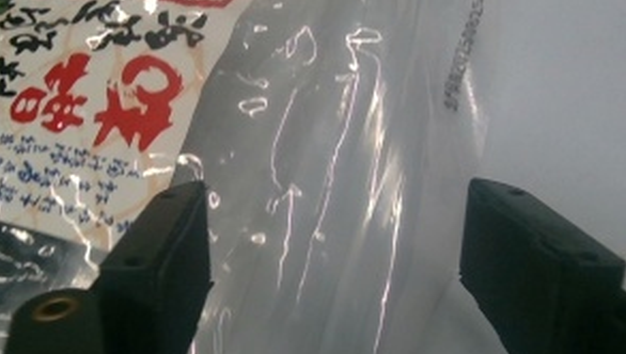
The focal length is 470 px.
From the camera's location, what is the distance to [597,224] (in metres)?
0.120

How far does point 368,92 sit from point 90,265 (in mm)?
83

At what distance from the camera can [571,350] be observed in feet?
0.229

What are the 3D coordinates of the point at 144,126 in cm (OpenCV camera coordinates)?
(-4.5, -1.3, 12.2)

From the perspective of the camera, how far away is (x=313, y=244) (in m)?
0.103

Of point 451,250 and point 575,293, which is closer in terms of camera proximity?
point 575,293

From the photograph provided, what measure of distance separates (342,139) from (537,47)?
0.249ft

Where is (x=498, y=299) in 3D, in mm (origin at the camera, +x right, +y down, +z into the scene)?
(33, 22, 84)

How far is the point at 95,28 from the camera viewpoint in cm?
14.0

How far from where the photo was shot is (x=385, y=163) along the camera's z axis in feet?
0.372

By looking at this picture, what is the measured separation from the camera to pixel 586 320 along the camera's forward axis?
68 mm

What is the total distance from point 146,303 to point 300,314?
0.154 feet

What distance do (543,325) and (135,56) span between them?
0.120 m

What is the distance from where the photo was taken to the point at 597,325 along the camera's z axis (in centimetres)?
6.8

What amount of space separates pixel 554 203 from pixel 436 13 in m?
0.074

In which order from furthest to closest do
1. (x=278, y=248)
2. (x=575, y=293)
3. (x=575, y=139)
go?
(x=575, y=139) → (x=278, y=248) → (x=575, y=293)

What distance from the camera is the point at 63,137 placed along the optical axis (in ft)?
0.403

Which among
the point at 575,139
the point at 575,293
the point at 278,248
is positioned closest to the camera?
the point at 575,293

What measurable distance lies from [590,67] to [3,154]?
171mm

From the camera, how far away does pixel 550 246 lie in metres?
0.072

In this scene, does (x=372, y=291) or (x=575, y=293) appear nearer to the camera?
(x=575, y=293)

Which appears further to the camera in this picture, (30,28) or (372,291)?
(30,28)

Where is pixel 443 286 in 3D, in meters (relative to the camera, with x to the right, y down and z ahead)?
(0.033, 0.028, 0.118)
